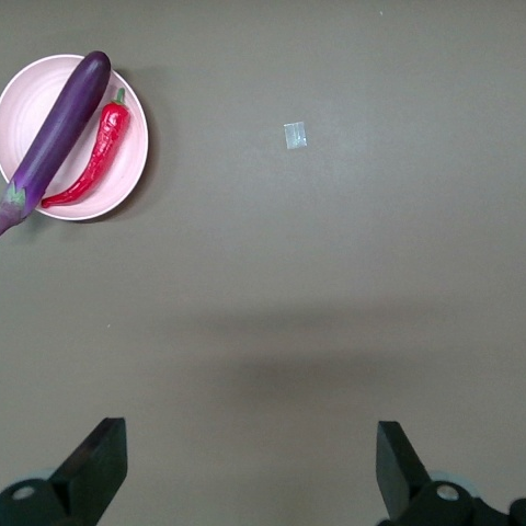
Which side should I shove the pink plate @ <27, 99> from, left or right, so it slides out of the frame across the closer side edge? right
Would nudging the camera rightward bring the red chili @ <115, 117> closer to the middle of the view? no
